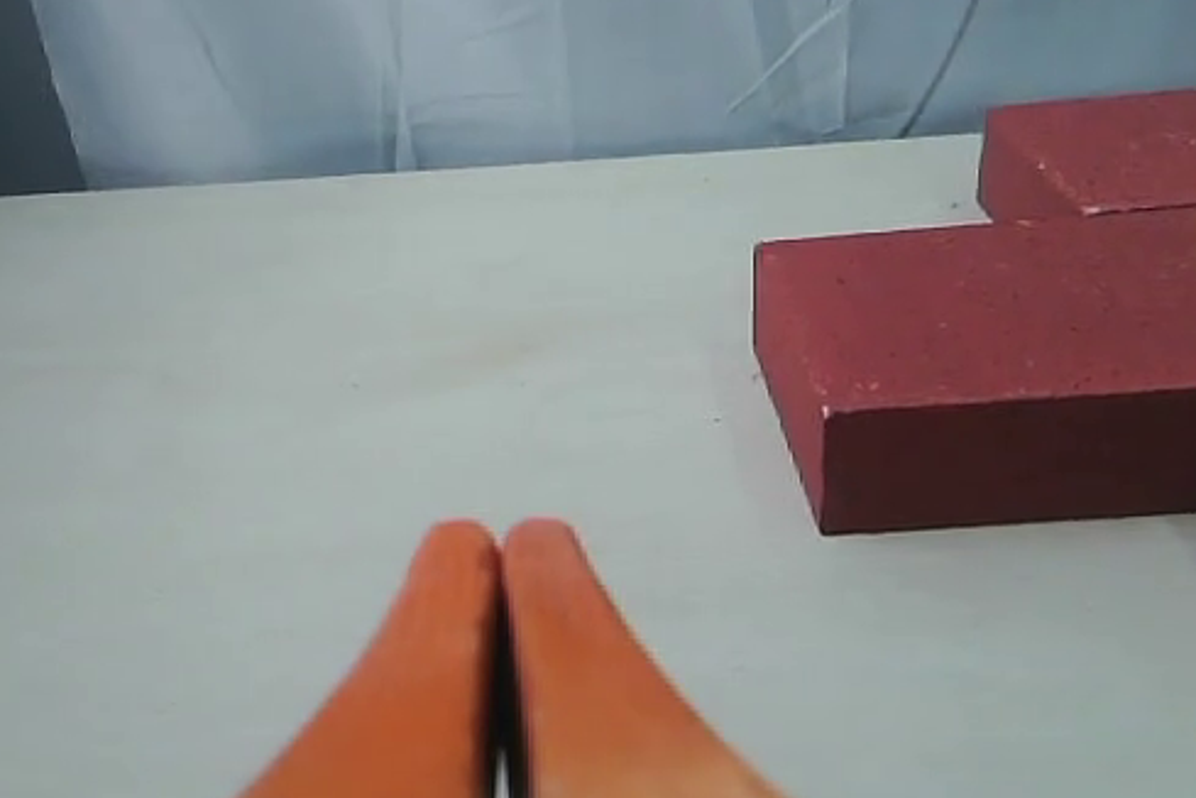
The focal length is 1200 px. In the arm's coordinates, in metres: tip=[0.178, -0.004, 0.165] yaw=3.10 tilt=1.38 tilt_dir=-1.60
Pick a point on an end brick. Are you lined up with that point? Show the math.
End brick: pixel (1028, 363)
Where the gripper would land if lowered vertically: below the image
Gap right in the image ≈ 0.166 m
Gap up in the image ≈ 0.235 m
Image right, in the arm's axes = (cos(yaw), sin(yaw)) = (cos(3.10), sin(3.10)) = (-0.999, 0.042)
Image up, in the arm's axes = (-sin(yaw), cos(yaw)) = (-0.042, -0.999)
Move = gap right * image right + gap up * image up = 0.166 * (-0.999, 0.042) + 0.235 * (-0.042, -0.999) = (-0.176, -0.228) m
Target = tip + move = (0.178, -0.004) + (-0.176, -0.228) = (0.002, -0.232) m
Distance to move = sqrt((-0.176)^2 + (-0.228)^2) = 0.288 m
Lined up (within 0.02 m)? 0.288 >= 0.02, so no
